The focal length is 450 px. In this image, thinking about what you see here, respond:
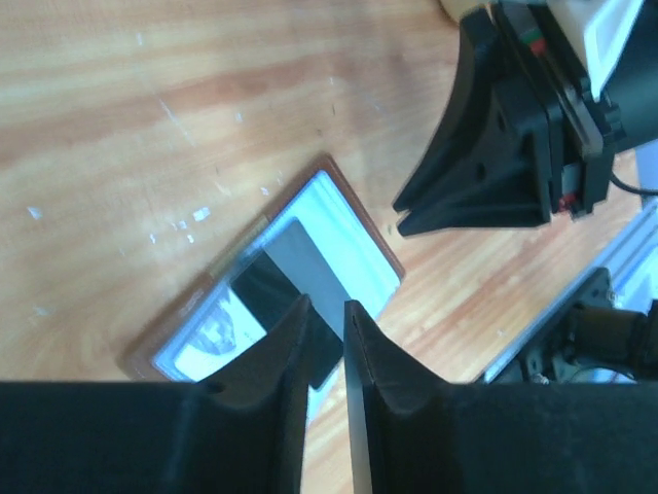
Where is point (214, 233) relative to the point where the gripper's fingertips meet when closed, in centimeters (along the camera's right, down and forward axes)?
(-5.8, -2.7, 7.7)

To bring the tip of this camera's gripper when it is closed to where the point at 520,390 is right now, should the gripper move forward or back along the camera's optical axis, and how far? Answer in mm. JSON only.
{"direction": "back", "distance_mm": 115}

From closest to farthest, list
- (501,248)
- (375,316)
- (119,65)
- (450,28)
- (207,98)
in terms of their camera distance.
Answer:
(119,65) < (207,98) < (375,316) < (450,28) < (501,248)

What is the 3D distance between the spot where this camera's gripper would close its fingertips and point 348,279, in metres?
0.117

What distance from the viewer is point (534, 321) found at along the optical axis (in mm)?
431

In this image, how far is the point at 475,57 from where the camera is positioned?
175mm

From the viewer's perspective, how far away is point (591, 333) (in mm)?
431

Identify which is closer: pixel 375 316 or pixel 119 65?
pixel 119 65

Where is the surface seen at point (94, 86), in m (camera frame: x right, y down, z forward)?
(-0.101, -0.069, 0.190)

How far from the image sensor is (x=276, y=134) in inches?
9.69

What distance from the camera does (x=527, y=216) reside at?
23.3 centimetres

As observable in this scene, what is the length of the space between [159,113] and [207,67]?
0.116 ft

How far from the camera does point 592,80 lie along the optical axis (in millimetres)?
150

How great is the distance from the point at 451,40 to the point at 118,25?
0.242 m

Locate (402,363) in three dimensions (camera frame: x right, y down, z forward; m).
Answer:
(0.015, 0.024, 0.091)

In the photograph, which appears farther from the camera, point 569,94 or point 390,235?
point 390,235

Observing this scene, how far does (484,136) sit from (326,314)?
129mm

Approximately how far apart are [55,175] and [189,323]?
85mm

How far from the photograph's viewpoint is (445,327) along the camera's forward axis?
1.132 ft

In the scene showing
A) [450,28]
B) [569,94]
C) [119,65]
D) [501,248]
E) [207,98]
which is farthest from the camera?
[501,248]

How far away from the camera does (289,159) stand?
0.828ft

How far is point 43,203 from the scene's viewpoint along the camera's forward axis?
0.592 feet

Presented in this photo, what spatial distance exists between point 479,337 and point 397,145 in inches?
7.11

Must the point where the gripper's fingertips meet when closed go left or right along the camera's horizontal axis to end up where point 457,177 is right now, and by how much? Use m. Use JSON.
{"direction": "right", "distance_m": 0.062}

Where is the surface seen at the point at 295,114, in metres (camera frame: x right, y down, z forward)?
(-0.019, -0.075, 0.254)

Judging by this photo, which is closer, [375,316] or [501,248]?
[375,316]

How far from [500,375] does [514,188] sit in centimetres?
23.9
